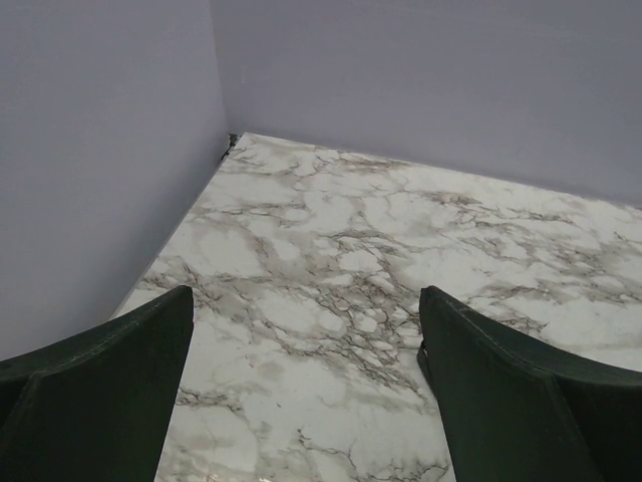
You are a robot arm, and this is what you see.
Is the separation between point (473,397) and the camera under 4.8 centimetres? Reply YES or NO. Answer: NO
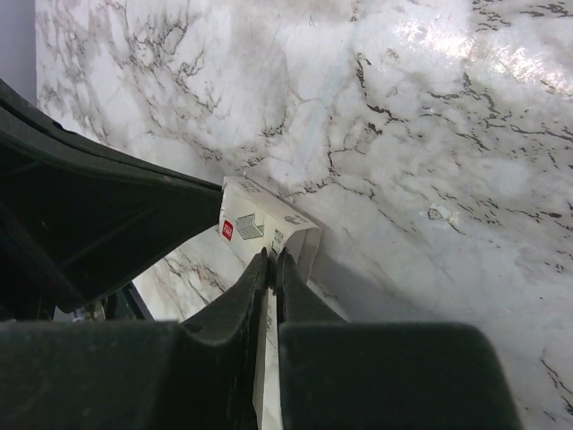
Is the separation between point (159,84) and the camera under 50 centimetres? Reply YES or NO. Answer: YES
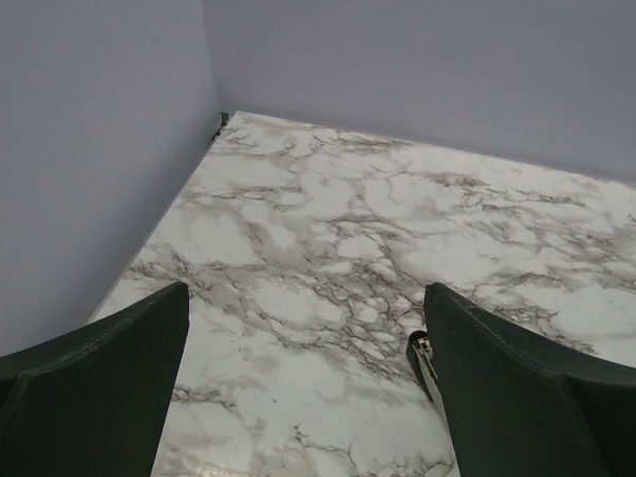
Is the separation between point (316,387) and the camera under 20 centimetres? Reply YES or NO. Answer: NO
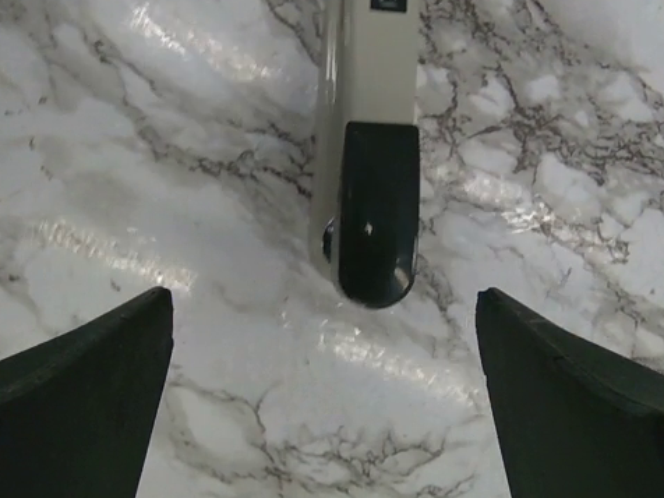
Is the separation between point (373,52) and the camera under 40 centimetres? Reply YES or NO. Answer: YES
